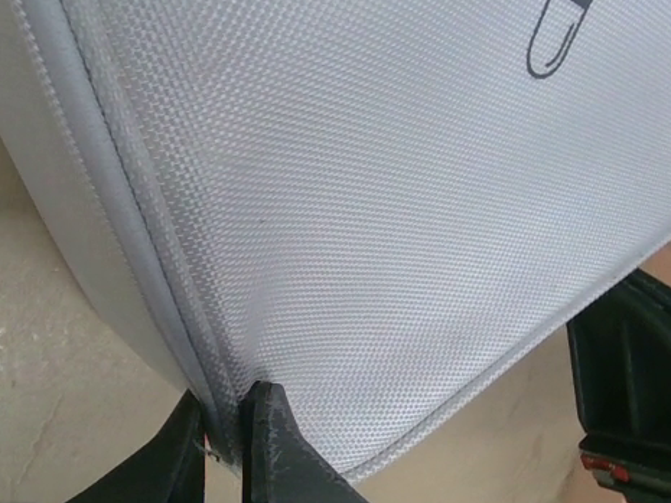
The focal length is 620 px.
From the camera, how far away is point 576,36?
0.17 m

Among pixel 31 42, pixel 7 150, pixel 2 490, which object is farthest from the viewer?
pixel 2 490

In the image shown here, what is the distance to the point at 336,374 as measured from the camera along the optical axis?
151 mm

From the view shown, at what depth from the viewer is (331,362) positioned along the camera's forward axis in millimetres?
149

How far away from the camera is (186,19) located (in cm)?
10.5

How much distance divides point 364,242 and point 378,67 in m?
0.04

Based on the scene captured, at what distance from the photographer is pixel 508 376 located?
402mm

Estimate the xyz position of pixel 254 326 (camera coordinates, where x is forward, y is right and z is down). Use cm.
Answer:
(13.0, -1.7, 1.6)

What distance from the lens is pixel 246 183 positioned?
0.395ft

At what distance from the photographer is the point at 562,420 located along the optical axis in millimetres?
475

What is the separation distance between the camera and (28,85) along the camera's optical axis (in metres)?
0.11

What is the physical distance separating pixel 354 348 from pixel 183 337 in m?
0.05

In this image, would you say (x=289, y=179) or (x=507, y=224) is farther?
(x=507, y=224)

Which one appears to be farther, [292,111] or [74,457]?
[74,457]

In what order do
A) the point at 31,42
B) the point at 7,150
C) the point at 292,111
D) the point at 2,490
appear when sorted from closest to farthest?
the point at 31,42 < the point at 292,111 < the point at 7,150 < the point at 2,490

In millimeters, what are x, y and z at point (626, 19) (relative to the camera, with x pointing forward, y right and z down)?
(182, 79, -63)

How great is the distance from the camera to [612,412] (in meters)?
0.26

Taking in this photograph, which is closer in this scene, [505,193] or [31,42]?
[31,42]

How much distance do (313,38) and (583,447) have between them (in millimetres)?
217

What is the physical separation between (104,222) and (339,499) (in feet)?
0.22

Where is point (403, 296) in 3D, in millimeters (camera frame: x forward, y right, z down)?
(158, 17, 11)

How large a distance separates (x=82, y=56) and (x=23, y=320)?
118 millimetres

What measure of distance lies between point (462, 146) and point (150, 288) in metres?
0.08
